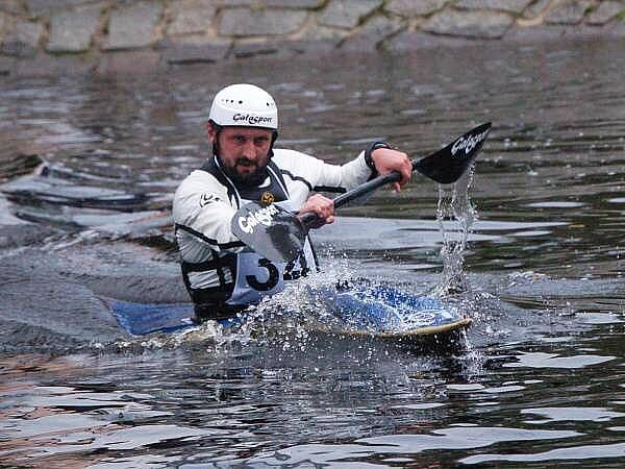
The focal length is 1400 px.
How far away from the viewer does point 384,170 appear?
7773mm

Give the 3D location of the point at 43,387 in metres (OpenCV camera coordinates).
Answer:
(-1.24, 0.70, 6.46)

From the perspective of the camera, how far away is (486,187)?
37.1 ft

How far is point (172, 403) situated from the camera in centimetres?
592

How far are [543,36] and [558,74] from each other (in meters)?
3.83

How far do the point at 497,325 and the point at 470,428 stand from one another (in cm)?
198

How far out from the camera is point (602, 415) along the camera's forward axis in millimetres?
5227

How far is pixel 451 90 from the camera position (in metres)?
17.8

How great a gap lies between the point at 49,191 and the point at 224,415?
753 centimetres

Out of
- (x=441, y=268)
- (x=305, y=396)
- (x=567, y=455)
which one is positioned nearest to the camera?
(x=567, y=455)

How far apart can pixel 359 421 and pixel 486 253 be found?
3752 mm

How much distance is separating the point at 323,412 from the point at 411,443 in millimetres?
621

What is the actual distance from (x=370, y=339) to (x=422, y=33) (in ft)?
51.9

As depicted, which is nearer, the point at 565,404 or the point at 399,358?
the point at 565,404

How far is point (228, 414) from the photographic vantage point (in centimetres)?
570

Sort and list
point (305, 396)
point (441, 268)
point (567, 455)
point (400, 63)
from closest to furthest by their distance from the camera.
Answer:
point (567, 455), point (305, 396), point (441, 268), point (400, 63)

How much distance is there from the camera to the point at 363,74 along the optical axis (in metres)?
20.0

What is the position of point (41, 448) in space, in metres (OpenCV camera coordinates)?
(-1.03, 0.82, 5.33)

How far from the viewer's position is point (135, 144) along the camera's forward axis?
1589 cm

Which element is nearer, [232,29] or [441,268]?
[441,268]

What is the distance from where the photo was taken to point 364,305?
7082 mm

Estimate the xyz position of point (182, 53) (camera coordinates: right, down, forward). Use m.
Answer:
(-2.09, -2.92, 22.59)
